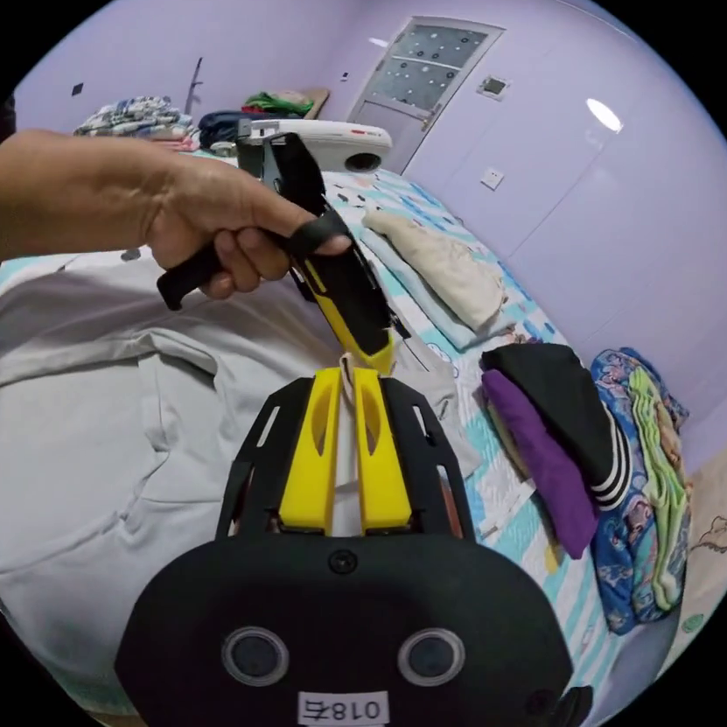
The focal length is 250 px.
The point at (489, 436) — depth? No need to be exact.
32 cm.

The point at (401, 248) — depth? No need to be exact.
44 cm.

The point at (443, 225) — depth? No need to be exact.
102 cm.

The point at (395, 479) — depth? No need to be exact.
7 cm.

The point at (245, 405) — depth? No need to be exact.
17 cm.

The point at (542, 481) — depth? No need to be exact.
27 cm.

